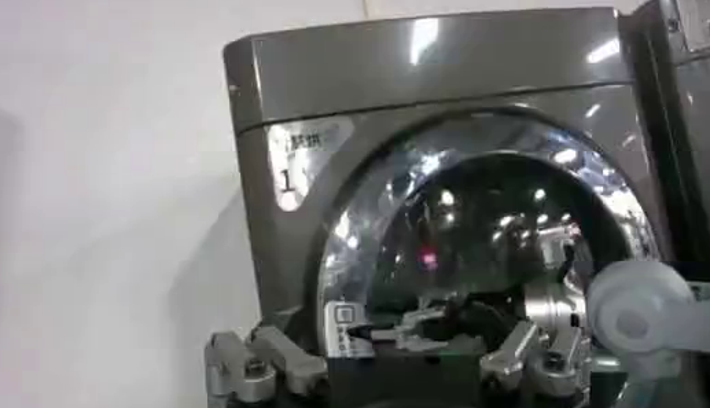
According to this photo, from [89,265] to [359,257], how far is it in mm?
954

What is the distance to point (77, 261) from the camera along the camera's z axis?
122.4cm

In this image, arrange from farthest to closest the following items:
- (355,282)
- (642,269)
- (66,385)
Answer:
(66,385) > (355,282) > (642,269)

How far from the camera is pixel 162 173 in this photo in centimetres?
129.1

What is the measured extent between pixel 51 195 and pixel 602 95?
132.8cm

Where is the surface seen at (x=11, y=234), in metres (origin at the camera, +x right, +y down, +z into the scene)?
(-0.899, 0.079, 1.209)

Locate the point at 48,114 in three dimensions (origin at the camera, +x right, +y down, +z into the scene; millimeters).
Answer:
(-838, -245, 1262)

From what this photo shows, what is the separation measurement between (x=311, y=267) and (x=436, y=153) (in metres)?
0.23

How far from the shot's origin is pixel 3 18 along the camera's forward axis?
1.28m

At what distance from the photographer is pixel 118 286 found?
1.23m

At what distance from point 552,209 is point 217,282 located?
933 millimetres

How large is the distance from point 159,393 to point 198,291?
0.28 m

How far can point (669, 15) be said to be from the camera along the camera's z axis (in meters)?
0.77

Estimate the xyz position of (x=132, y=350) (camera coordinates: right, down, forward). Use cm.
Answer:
(-58.9, 39.0, 121.5)

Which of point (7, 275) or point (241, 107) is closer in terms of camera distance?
point (241, 107)

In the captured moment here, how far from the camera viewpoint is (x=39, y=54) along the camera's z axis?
1280 millimetres

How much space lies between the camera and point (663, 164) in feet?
2.64

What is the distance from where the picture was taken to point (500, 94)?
672 millimetres

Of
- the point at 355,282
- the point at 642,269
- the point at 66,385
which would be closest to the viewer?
the point at 642,269

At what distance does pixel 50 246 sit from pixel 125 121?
388 mm

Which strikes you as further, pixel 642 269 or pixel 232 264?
pixel 232 264

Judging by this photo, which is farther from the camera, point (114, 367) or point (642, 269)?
point (114, 367)

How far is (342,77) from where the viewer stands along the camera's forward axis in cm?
64.0
